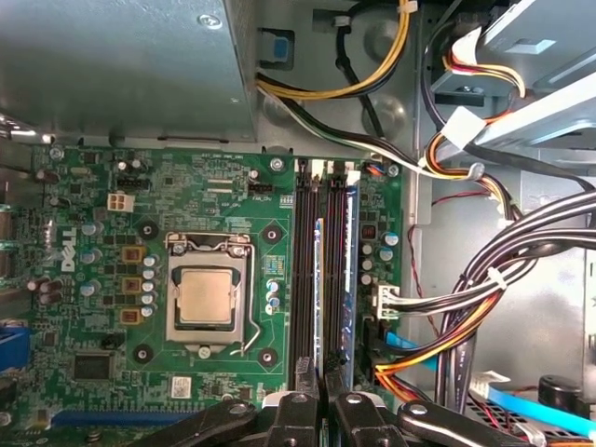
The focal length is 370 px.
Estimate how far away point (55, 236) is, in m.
0.22
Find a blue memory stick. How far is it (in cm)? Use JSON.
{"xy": [351, 270], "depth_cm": 20.5}
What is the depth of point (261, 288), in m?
0.23
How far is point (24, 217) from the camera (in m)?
0.22
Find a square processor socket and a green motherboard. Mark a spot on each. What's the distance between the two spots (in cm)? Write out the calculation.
Square processor socket: pixel (206, 298), depth ≈ 21.9 cm
Green motherboard: pixel (94, 373), depth ≈ 21.9 cm
Gap across the image ≈ 8.1 cm
Depth gap = 21.9 − 21.9 = 0.0 cm
Straight-line distance = √(gap across the image² + depth gap²) = √(8.1² + 0.0²) = 8.1 cm
